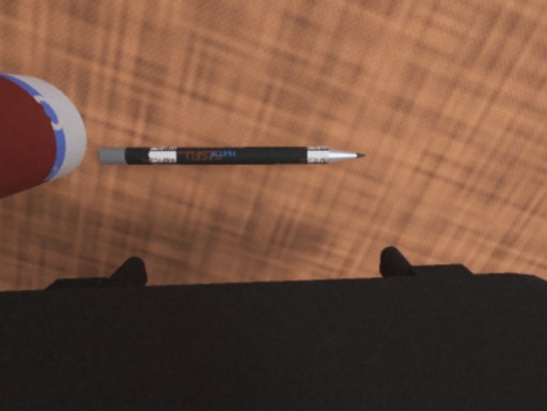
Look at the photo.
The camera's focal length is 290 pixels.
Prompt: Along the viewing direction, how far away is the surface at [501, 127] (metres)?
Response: Roughly 0.139 m

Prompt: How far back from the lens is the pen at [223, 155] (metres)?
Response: Roughly 0.134 m

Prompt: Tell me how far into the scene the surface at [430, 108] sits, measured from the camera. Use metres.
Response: Roughly 0.136 m

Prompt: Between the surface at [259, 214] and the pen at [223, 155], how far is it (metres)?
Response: Roughly 0.037 m

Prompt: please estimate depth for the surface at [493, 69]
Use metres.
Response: Roughly 0.130 m

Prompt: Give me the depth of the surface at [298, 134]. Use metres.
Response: Roughly 0.139 m

